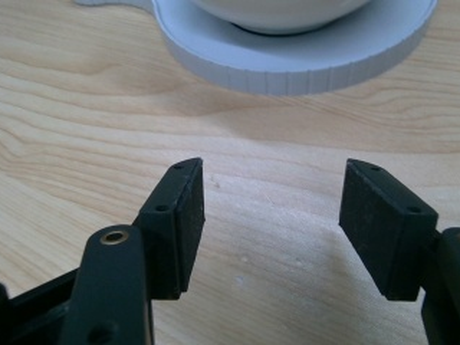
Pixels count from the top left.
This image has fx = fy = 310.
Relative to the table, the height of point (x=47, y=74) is 0 cm.
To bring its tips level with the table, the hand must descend 2 cm.
